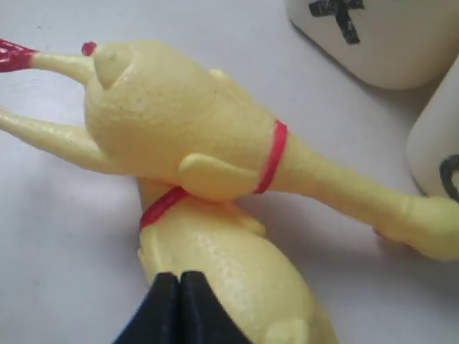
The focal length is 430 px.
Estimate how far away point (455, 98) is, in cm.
25.4
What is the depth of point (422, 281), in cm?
29.4
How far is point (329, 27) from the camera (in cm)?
35.2
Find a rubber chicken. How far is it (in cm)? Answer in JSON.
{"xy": [169, 120], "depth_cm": 23.2}
